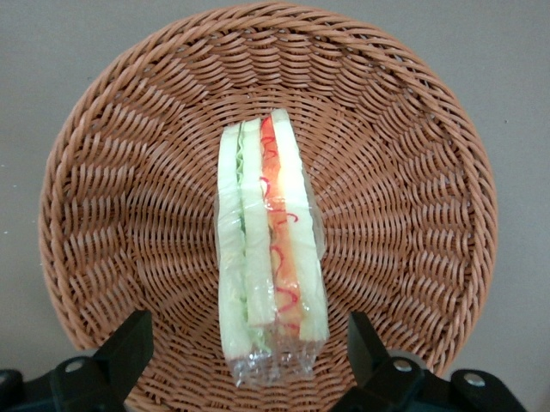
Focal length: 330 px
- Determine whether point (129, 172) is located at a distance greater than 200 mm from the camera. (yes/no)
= Yes.
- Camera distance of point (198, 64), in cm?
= 21.3
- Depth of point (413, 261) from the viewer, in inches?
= 10.0
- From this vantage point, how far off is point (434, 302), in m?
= 0.235
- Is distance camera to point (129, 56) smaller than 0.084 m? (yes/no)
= No.
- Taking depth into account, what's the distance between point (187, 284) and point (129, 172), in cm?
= 9.5
